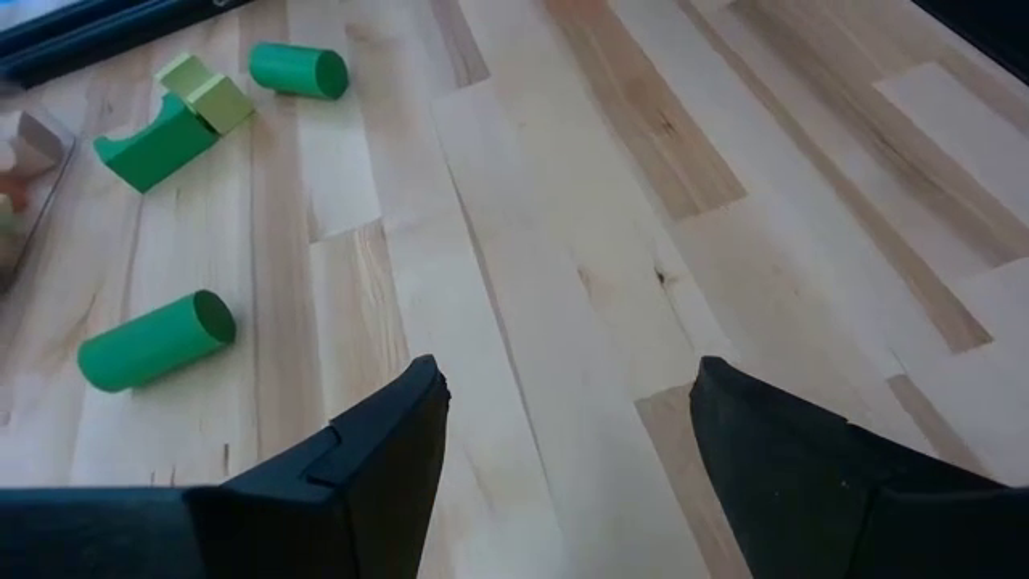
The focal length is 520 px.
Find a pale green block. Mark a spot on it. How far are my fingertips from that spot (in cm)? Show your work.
Where the fingertips would meet: at (567, 385), depth ≈ 11.0 cm
Pale green block: at (219, 102), depth ≈ 34.3 cm
Forward = object depth - fingertip depth = 34.3 - 11.0 = 23.3 cm
Right of the fingertips ≈ -21.0 cm
Down from the fingertips ≈ -14.7 cm
Distance = √(forward² + right² + down²) = √(23.3² + (-21.0)² + (-14.7)²) = 34.6 cm
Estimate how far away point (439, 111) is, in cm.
32.2
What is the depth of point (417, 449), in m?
0.083
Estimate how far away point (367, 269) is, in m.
0.272
